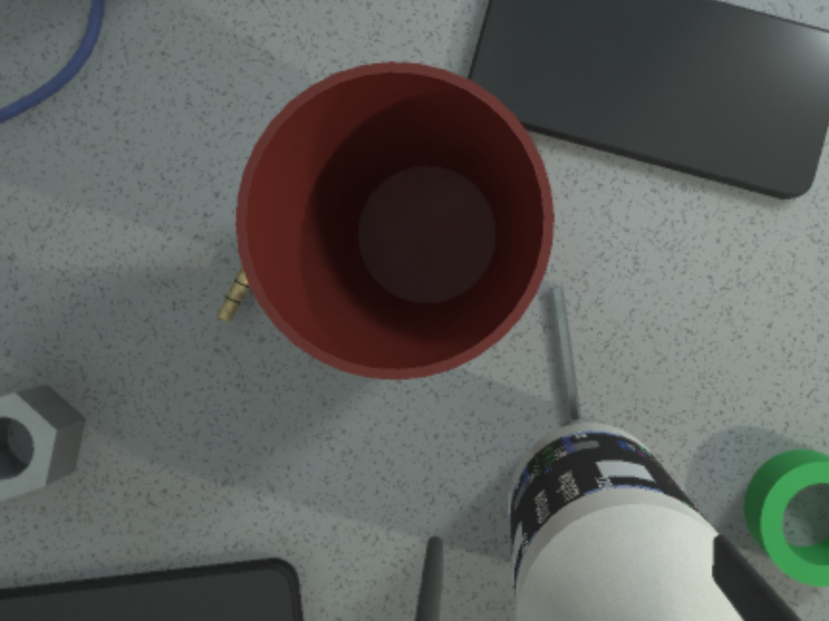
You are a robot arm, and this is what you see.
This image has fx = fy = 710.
To center the gripper on the cup near (394, 221), go left or right?
left
From fingertips to the driver bit, what's the distance? Answer in cm. Roughly is fine. Number only.
16
What's the distance between the gripper's fingertips and the bottle? Answer in cm. Roughly is fine. Number only.
6
where's the phone near (659, 73) from the tool tip, lateral vertical and depth
Answer in cm. Roughly is fine. Number only. Count right and down and forward as positive.
[6, -13, 15]
Teleop check — nudging the hand 30 centimetres forward, would it still be short of the cup near (394, 221)?
No.
Lateral offset, tool tip to the nut near (50, 439)? Answer in cm. Roughly is fine. Number only. Count right as positive.
-18
